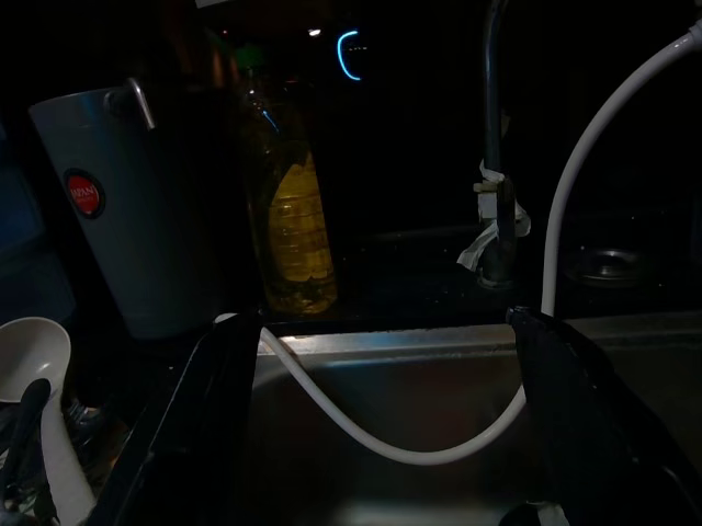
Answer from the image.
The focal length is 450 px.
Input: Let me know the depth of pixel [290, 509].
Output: 42.5 centimetres
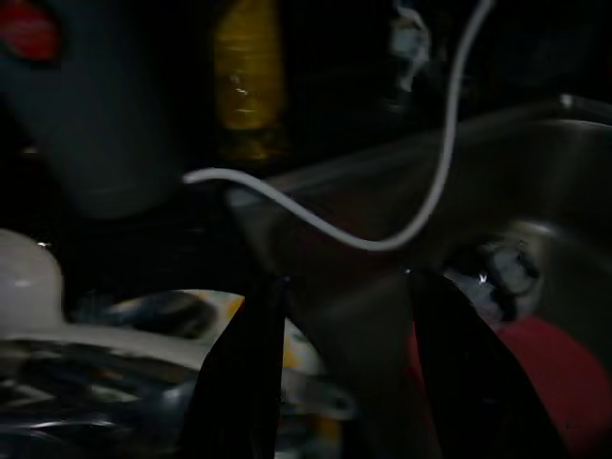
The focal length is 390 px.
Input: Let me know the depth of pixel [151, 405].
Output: 18.8 centimetres
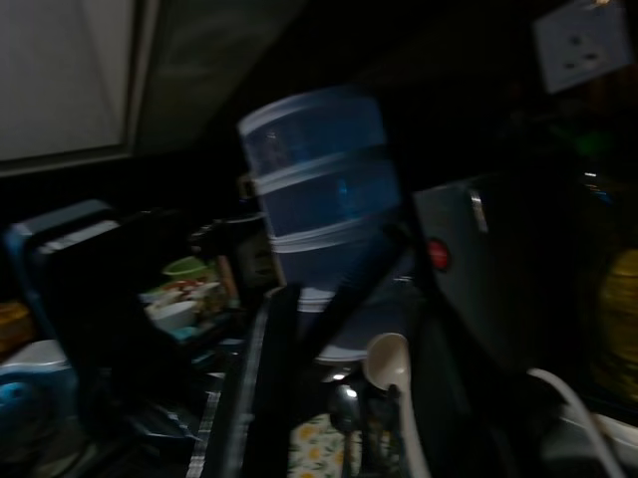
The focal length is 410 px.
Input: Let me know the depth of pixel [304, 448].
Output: 42.2 centimetres
